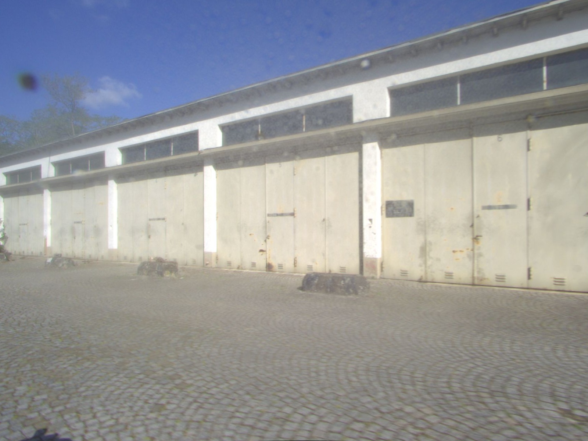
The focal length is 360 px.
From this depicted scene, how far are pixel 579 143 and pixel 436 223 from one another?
3136 millimetres

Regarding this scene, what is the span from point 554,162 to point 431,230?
282cm

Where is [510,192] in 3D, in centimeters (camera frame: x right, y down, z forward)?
(477, -59, 784)

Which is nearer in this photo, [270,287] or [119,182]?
[270,287]

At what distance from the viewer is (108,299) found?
24.7 ft

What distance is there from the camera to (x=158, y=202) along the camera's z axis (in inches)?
570

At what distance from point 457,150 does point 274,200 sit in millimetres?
5417

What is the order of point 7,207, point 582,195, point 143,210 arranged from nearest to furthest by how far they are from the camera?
point 582,195 < point 143,210 < point 7,207

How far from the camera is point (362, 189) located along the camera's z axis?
383 inches

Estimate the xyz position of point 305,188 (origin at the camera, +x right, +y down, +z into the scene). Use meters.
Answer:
(0.33, -0.90, 10.73)

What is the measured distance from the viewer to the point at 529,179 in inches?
302

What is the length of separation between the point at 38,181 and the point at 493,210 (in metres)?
21.3

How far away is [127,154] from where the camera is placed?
16.2 meters

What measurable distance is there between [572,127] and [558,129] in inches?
9.0

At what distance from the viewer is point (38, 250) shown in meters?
20.2

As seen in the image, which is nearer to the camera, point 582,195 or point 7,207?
point 582,195

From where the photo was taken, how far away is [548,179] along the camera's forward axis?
24.5 feet

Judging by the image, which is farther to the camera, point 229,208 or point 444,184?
point 229,208

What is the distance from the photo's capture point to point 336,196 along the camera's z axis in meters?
10.2

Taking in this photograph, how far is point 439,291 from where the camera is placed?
8.17m

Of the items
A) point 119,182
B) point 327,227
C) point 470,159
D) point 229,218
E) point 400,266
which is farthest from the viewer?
point 119,182

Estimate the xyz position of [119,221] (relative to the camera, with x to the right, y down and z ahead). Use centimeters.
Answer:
(-763, 6, 1596)

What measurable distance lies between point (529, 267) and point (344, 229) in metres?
4.40
